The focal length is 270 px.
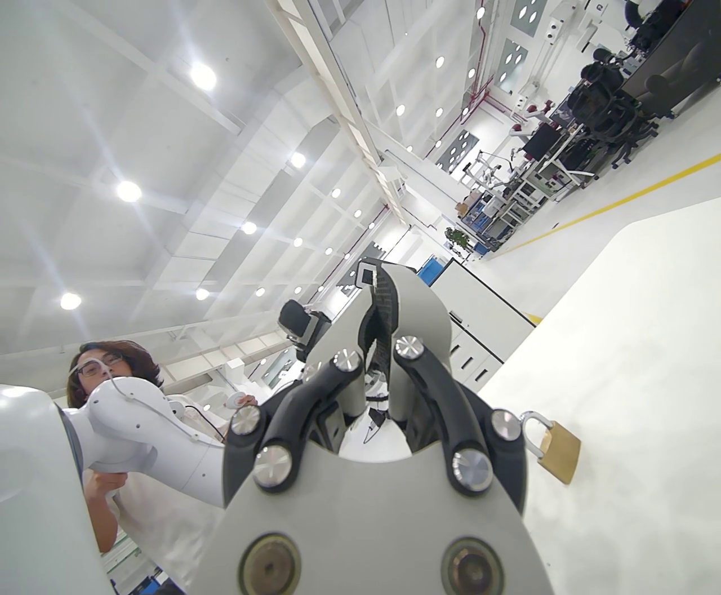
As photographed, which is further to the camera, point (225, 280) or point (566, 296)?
point (225, 280)

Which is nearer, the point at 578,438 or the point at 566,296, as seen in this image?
the point at 578,438

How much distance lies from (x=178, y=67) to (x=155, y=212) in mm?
1581

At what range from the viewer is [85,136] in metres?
2.135

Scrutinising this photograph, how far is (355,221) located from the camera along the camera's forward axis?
6.488 metres

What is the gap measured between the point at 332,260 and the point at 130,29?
517.6 centimetres

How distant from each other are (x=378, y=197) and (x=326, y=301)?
9.277ft

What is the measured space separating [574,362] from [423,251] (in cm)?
612.7

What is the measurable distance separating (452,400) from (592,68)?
4.885 meters

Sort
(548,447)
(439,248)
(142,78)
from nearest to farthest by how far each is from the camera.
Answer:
(548,447) < (142,78) < (439,248)

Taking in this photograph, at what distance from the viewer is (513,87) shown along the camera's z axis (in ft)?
18.167

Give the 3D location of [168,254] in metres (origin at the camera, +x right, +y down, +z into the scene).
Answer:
(-2.684, -0.390, 3.480)

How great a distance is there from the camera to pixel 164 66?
2231mm

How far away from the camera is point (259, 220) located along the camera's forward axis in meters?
4.338

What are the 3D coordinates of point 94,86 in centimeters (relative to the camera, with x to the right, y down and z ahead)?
(-229.6, -164.5, 196.4)

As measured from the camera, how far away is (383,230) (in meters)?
6.680

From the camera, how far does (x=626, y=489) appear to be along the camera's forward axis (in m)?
0.181

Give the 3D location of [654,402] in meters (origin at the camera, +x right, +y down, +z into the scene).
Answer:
(0.242, 0.101, 0.211)

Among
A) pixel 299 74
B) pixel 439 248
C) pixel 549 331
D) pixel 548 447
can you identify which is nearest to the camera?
pixel 548 447

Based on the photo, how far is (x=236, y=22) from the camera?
2393 mm

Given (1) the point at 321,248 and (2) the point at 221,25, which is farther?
(1) the point at 321,248

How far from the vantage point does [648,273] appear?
0.334 meters

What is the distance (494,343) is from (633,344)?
6.213 feet
